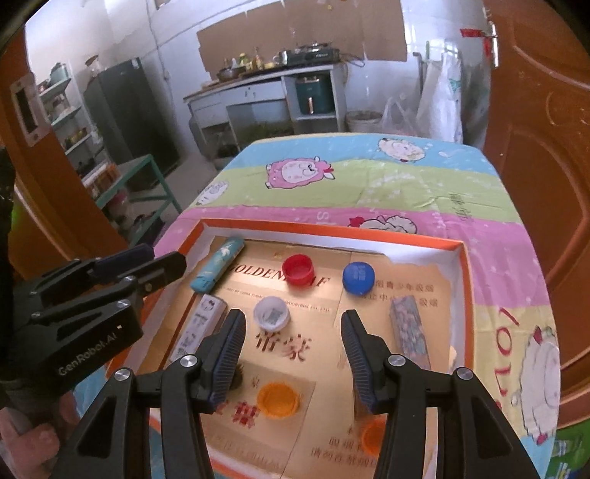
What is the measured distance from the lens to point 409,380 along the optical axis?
0.062 m

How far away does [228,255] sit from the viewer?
0.836 feet

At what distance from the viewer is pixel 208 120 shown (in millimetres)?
1671

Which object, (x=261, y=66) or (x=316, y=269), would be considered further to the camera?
(x=261, y=66)

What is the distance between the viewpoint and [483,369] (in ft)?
0.408

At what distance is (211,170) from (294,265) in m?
2.115

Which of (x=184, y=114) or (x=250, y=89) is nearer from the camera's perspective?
(x=250, y=89)

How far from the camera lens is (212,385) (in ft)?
0.217

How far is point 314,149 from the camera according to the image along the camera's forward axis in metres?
0.439

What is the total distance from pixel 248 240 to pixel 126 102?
2562mm

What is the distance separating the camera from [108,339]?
6.7 cm

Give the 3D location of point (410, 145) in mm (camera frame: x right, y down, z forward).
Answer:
(222, -185, 395)

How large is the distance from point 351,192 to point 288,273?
15.4cm

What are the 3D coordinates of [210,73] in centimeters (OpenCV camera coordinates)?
(-81.5, -162.4, 177.8)

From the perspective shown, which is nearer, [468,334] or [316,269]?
[468,334]

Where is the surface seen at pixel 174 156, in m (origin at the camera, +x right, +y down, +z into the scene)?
(-1.421, -0.997, 2.420)

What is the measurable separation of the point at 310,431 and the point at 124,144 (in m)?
2.605

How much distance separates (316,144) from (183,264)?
15.59 inches

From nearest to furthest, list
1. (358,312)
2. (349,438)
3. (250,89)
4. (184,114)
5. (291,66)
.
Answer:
1. (349,438)
2. (358,312)
3. (291,66)
4. (250,89)
5. (184,114)

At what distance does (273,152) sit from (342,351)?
41.5 centimetres

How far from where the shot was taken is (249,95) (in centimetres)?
141.4

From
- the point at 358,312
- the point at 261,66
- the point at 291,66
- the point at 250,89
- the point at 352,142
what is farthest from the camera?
the point at 261,66

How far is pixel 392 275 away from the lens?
20.7 cm
